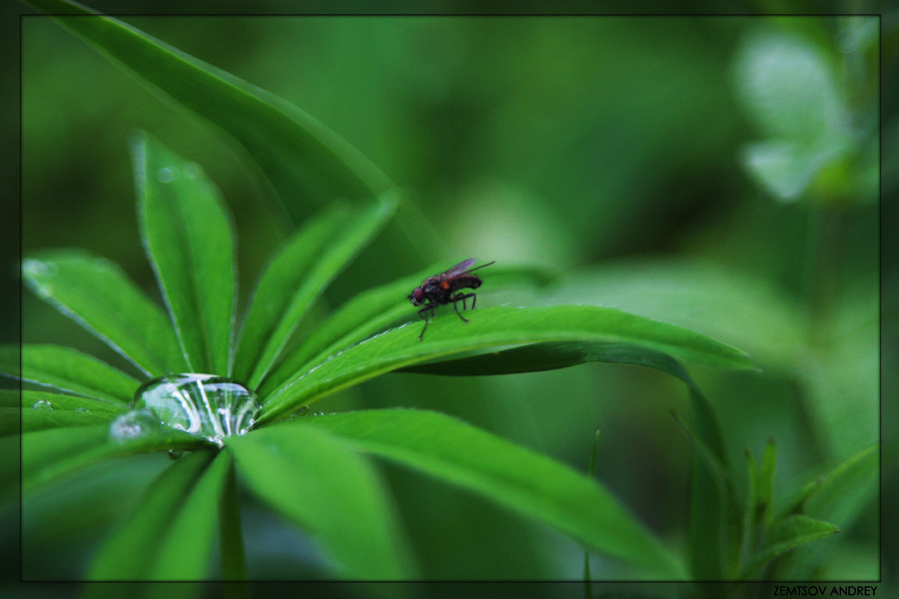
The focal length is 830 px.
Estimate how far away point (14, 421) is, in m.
0.065
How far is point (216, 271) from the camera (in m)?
0.086
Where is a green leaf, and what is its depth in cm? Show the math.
Pixel: (486, 337)
Edges: (263, 405), (742, 353)
Size in pixels = √((742 - 263)² + (405 - 353)²) = 482 px
Physical size ≈ 3.9 cm
Distance = focal length · physical size / size in pixels = 830 · 3.9 / 482 = 6.7 cm
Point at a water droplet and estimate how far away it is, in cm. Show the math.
Pixel: (200, 404)
Edges: (135, 393), (256, 414)
Size in pixels = √((256 - 135)² + (414 - 393)²) = 123 px
Physical size ≈ 1.1 cm
Distance = focal length · physical size / size in pixels = 830 · 1.1 / 123 = 7.4 cm
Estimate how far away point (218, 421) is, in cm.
7.2
